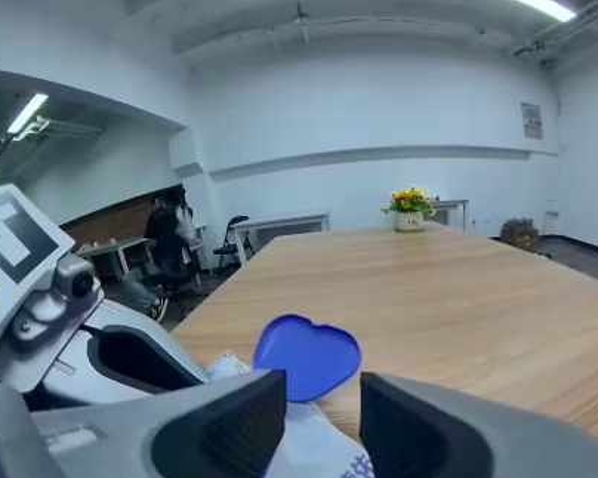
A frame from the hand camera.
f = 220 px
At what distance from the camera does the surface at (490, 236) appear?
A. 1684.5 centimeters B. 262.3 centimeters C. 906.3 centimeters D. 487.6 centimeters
B
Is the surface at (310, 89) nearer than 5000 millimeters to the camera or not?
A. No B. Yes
B
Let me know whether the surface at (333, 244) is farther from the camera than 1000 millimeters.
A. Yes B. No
B
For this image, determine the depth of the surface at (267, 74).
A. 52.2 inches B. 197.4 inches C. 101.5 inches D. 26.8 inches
C
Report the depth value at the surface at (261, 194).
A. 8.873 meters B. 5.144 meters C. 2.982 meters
C
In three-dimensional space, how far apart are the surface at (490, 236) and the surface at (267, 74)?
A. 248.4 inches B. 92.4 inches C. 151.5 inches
C
